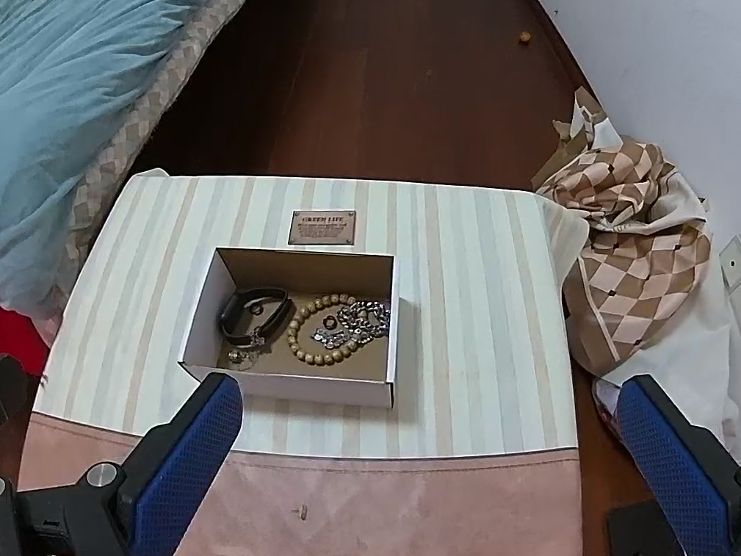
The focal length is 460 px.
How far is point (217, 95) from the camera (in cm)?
137.2
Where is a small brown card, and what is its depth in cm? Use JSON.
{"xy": [315, 228], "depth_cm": 50.1}
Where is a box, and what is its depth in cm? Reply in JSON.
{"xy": [303, 277], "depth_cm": 42.5}
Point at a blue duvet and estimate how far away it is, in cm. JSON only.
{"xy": [87, 5], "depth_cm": 63.1}
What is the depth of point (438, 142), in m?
1.27
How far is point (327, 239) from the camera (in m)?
0.49
